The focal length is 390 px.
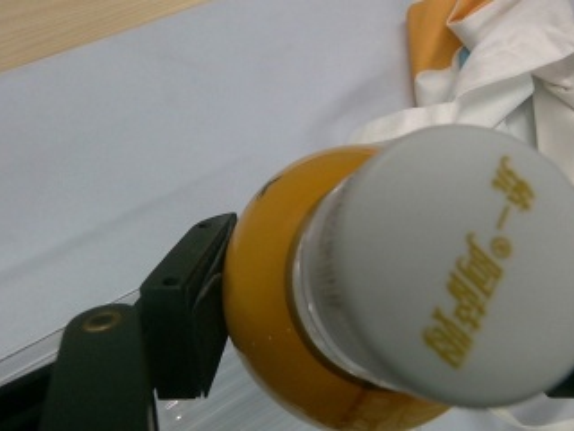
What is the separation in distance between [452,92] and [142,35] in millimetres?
245

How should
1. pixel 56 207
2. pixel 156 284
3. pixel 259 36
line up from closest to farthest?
pixel 156 284 < pixel 56 207 < pixel 259 36

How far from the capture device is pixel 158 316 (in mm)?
72

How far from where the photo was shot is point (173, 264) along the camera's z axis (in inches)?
3.14

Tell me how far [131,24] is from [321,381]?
337mm

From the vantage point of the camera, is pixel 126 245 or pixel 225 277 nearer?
pixel 225 277

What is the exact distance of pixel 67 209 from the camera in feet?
0.964

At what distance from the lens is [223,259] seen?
0.296ft

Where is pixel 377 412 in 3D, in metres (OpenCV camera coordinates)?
(0.018, 0.039, 0.075)

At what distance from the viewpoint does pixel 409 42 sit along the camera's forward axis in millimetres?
328

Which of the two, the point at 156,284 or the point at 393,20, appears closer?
the point at 156,284

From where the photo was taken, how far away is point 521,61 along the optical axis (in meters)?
0.251

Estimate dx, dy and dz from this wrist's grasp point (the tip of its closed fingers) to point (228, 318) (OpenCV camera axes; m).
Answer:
(-0.031, 0.014, -0.029)

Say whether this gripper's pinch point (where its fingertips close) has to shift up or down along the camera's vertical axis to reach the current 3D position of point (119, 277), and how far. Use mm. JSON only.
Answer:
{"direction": "down", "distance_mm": 37}

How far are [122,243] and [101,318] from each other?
241mm

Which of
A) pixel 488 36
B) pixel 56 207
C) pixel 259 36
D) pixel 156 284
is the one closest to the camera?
pixel 156 284

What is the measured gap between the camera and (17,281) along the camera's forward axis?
28.3 centimetres

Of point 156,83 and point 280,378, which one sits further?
point 156,83

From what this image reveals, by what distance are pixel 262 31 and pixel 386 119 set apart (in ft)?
0.474

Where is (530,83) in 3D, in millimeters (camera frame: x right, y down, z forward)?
(181, -99, 275)

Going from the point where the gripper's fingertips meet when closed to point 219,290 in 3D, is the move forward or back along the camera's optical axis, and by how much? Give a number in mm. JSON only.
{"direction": "back", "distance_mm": 27}

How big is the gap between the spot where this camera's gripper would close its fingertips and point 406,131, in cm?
16.9

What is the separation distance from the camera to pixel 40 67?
0.307 metres

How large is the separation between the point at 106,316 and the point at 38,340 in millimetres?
259

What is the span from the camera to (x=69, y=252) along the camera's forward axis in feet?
0.951

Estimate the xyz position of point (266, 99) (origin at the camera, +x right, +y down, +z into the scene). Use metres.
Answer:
(-0.016, -0.095, 0.324)

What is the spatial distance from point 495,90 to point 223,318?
280 mm
